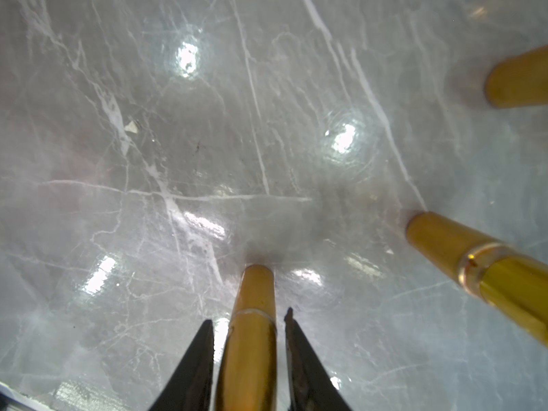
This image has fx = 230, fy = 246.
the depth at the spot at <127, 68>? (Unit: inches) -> The camera is separated from the spot at <127, 68> by 3.8 inches.
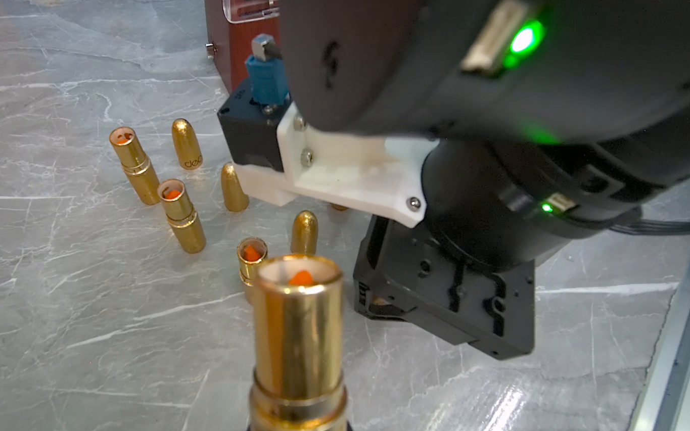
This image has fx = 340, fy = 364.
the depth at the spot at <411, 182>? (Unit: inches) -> The camera is separated from the spot at <411, 182> by 5.6 inches.
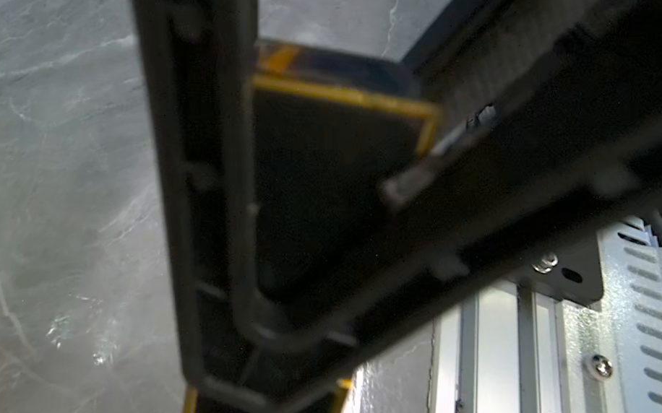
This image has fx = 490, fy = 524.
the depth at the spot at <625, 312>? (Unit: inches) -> The camera is separated from the spot at <625, 312> by 12.0 inches.
